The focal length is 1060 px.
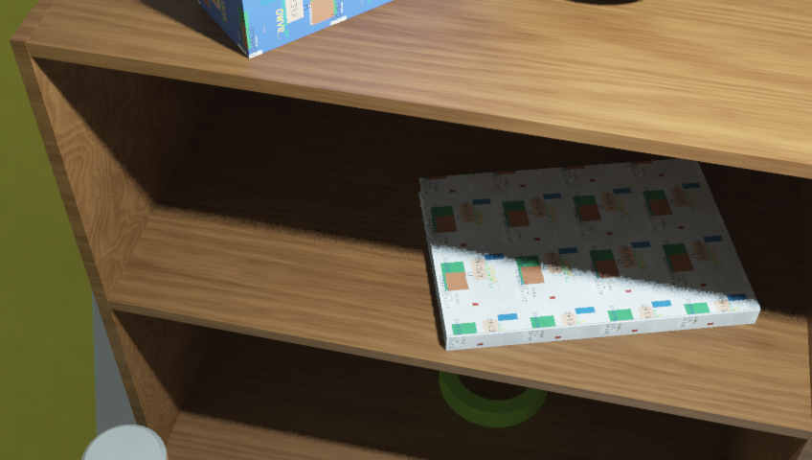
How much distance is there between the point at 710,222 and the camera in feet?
2.640

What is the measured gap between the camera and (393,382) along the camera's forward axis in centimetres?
100.3

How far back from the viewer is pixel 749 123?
557 millimetres

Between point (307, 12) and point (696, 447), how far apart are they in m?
0.584

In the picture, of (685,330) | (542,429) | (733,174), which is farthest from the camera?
(542,429)

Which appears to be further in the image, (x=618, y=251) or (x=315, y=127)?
(x=315, y=127)

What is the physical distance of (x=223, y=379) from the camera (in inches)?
39.47

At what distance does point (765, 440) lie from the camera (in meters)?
0.829

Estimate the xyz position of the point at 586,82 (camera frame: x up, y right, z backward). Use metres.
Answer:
(0.080, 0.098, -0.576)

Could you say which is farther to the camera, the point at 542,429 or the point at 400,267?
the point at 542,429

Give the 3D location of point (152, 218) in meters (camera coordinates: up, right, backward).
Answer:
(0.009, -0.196, -0.821)

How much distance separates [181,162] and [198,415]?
0.829 feet

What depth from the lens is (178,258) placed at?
2.608ft

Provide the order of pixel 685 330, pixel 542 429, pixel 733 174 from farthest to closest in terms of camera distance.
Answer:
pixel 542 429 > pixel 733 174 > pixel 685 330

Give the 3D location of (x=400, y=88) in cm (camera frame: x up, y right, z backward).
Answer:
(7.6, -0.3, -57.1)

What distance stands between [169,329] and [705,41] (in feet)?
1.710

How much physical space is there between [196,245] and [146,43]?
0.241m

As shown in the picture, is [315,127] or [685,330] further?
[315,127]

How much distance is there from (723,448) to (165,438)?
503 millimetres

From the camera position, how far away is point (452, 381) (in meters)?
0.976

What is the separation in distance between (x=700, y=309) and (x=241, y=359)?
45.8cm

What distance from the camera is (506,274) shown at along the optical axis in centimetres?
76.8

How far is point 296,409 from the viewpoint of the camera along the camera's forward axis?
0.982 metres
